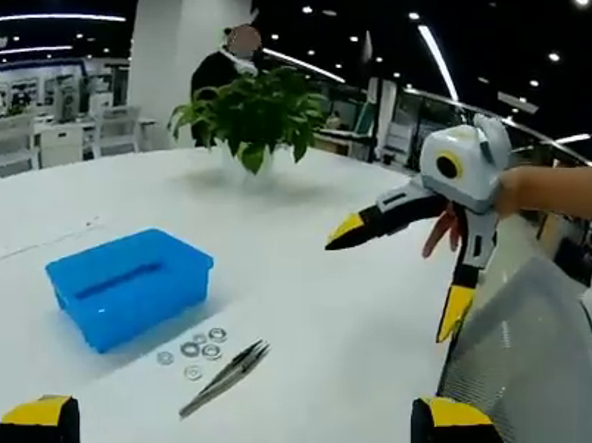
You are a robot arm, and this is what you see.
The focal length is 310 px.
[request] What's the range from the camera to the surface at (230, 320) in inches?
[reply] The depth is 12.1 inches.
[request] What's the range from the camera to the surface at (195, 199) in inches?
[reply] The depth is 23.7 inches.
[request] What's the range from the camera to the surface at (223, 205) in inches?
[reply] The depth is 23.4 inches.
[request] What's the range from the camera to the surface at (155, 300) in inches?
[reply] The depth is 10.7 inches.
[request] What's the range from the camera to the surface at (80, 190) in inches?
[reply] The depth is 22.3 inches.
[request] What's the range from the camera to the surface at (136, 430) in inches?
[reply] The depth is 6.6 inches.
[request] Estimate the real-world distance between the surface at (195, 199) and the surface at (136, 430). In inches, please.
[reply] The distance is about 19.1 inches.
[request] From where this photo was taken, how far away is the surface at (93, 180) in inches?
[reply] Maybe 24.9 inches.
